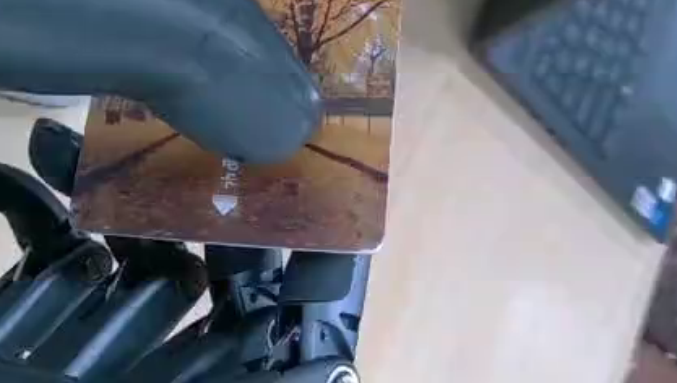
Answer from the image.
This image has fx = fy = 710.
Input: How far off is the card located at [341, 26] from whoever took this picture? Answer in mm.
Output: 131
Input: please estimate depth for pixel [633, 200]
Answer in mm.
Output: 514
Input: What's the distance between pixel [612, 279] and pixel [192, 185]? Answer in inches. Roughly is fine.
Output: 19
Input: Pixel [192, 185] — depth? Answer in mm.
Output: 123
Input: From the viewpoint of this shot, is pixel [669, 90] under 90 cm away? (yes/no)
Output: yes
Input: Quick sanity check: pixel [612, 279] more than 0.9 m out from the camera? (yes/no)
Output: no
